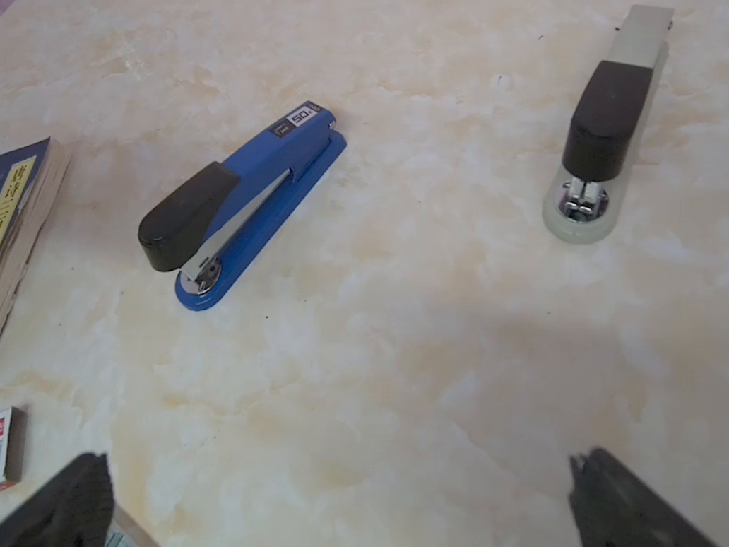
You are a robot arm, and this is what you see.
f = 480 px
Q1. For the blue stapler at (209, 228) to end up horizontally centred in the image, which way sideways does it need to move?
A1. right

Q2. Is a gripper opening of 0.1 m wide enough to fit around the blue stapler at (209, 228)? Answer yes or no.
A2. yes

